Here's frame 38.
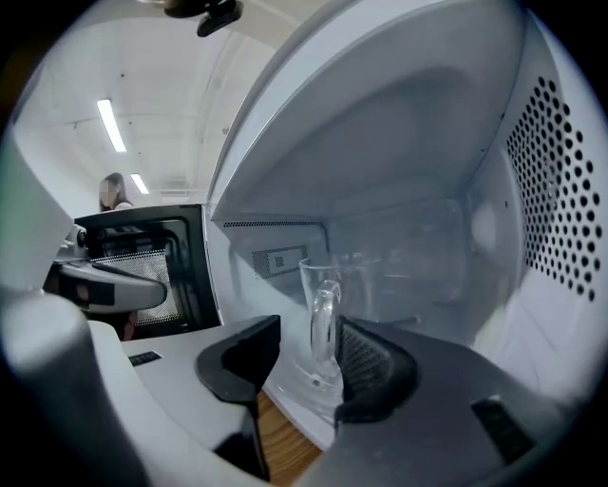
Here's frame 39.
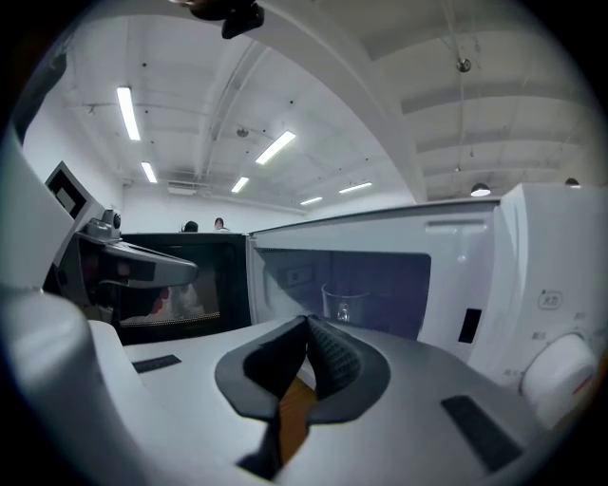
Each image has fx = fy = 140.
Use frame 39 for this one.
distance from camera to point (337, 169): 517.5 cm.
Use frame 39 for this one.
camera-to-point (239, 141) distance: 321.2 cm.
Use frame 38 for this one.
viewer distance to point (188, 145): 257.2 cm.
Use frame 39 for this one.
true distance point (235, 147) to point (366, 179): 503.8 cm.
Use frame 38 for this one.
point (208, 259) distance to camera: 19.6 cm.
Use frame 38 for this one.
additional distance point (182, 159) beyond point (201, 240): 272.1 cm.
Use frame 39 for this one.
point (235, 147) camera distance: 343.9 cm.
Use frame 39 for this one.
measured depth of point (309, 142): 360.1 cm.
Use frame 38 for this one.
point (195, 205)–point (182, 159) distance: 484.7 cm.
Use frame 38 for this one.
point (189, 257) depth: 18.2 cm.
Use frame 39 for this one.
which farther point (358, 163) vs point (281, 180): Point (281, 180).
